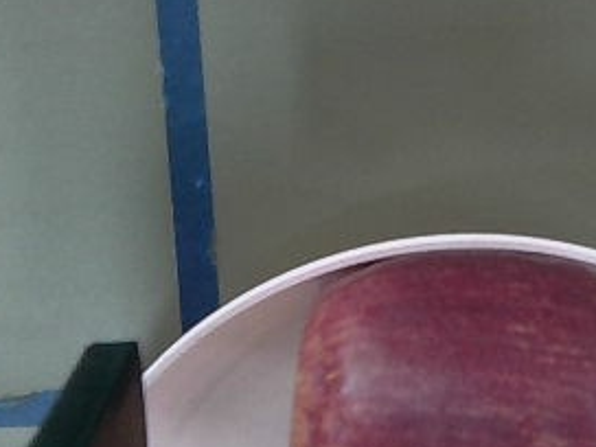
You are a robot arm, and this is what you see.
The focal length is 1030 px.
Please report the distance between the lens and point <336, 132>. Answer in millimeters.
Roughly 247 millimeters.
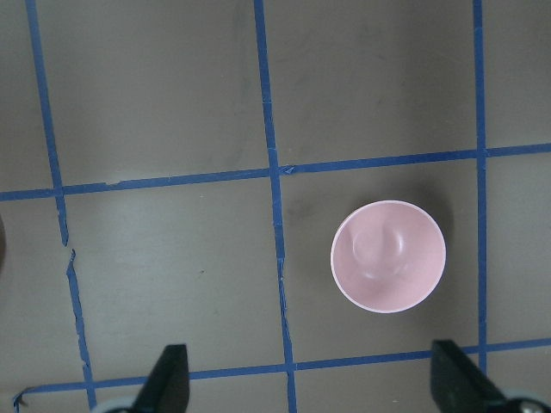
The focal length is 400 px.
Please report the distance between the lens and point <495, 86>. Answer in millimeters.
Roughly 444 millimeters.
